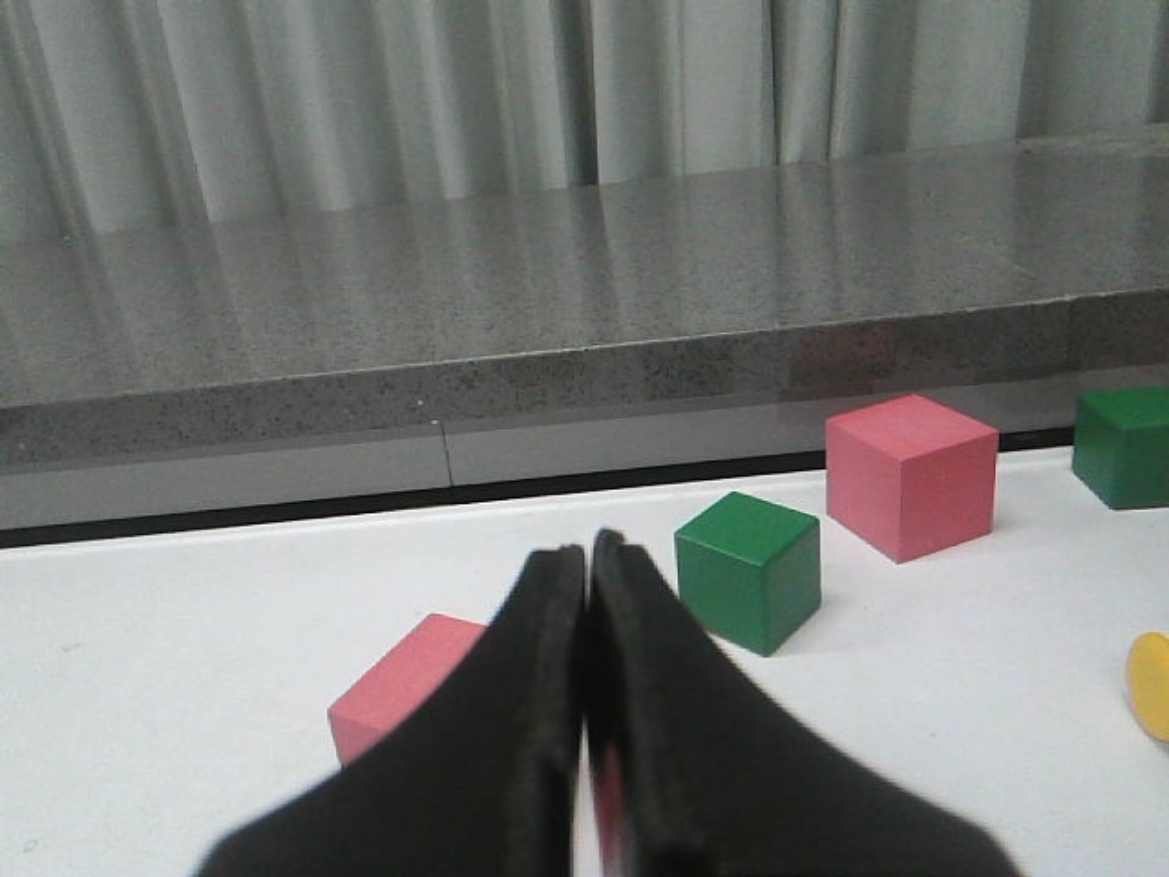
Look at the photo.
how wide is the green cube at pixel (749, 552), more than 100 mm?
no
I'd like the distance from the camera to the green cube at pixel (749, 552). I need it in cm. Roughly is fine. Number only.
40
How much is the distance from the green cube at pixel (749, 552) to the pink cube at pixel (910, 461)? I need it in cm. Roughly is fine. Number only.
10
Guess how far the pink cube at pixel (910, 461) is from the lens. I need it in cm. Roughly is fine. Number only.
44
